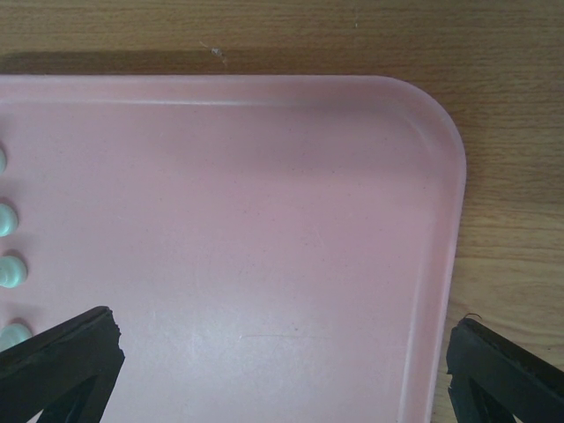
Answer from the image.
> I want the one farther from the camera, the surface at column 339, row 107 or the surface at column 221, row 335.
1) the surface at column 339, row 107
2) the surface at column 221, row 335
2) the surface at column 221, row 335
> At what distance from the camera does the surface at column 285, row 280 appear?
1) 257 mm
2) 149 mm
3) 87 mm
2) 149 mm
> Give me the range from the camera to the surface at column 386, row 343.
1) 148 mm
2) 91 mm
1) 148 mm
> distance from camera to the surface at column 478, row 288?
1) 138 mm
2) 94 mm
1) 138 mm
